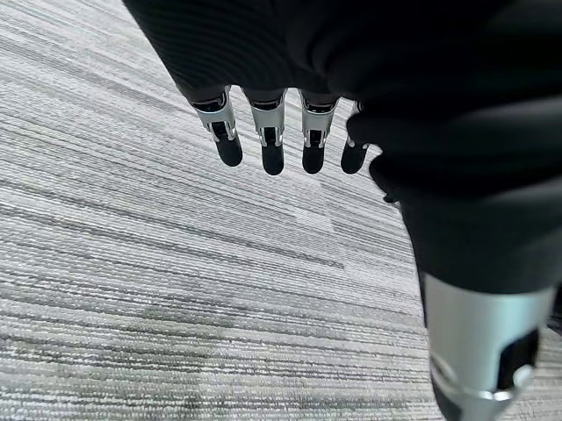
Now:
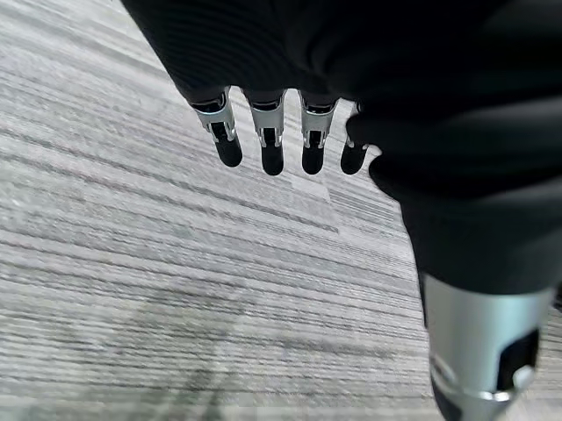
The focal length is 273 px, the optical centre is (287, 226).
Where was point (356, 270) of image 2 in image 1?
[364, 310]
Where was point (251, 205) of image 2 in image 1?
[258, 246]
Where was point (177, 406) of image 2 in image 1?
out of view
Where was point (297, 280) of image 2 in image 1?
[307, 327]
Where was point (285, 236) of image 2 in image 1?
[293, 277]
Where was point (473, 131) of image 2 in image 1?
on the gripper
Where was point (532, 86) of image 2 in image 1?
on the gripper
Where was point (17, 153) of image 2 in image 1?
[18, 206]
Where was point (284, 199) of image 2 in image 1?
[289, 235]
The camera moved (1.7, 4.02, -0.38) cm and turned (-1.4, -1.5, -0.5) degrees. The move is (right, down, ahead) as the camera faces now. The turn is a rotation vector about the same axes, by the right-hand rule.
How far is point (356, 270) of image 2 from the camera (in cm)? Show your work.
Match in image 1: (364, 310)
Lens distortion: small
Corrected for the turn = (364, 310) rotated by (1.4, 1.5, 0.5) degrees = (370, 304)
Parallax in y = 304 - 270 = 34 px
Pixels from centre = 304 - 226 = 78 px
Depth = (focal length * move down - pixels from centre * move ahead) / parallax = (273 * 4.02 - 78 * (-0.38)) / 34 = (1097.46 - (-29.64)) / 34 = 1127.1 / 34 = 33.1 cm
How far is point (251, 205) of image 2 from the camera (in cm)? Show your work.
Match in image 1: (258, 246)
Lens distortion: small
Corrected for the turn = (258, 246) rotated by (1.4, 1.5, 0.5) degrees = (265, 239)
Parallax in y = 239 - 205 = 34 px
Pixels from centre = 239 - 226 = 13 px
Depth = (focal length * move down - pixels from centre * move ahead) / parallax = (273 * 4.02 - 13 * (-0.38)) / 34 = (1097.46 - (-4.94)) / 34 = 1102.4 / 34 = 32.4 cm
